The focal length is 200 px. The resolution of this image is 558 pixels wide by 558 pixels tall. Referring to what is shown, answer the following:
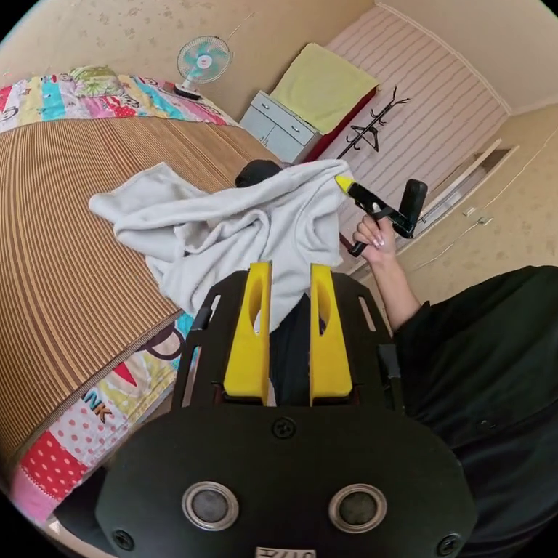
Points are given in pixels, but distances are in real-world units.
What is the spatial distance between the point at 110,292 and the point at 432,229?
207.1cm

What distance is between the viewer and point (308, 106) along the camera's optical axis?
1839mm

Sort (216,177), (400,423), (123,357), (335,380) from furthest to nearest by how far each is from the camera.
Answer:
(216,177) > (123,357) > (335,380) > (400,423)

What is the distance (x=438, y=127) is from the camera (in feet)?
5.219

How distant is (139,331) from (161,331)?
0.038m

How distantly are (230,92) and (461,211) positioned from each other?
253.1 centimetres

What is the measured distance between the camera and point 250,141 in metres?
1.117

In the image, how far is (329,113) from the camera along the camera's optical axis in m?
1.805

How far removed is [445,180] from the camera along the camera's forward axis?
185.1 cm

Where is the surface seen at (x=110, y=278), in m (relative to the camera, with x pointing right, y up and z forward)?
(-0.296, -0.004, 0.291)

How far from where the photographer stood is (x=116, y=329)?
10.23 inches

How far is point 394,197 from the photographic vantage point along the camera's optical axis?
2252 mm

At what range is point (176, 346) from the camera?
1.049 feet

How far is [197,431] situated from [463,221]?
1780 mm

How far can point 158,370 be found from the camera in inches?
11.11

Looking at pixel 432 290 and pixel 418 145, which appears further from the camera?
pixel 418 145

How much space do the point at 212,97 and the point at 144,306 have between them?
228.4 centimetres

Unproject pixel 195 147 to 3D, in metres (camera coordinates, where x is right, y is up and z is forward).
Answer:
(-0.364, 0.544, 0.717)

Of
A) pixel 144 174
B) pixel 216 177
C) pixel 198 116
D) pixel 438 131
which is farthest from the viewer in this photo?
pixel 438 131

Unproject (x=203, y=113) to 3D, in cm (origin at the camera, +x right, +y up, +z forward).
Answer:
(-50.6, 104.1, 100.5)

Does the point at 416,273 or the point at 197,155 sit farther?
the point at 416,273

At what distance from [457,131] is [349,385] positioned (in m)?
3.202

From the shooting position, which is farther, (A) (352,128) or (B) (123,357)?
(A) (352,128)
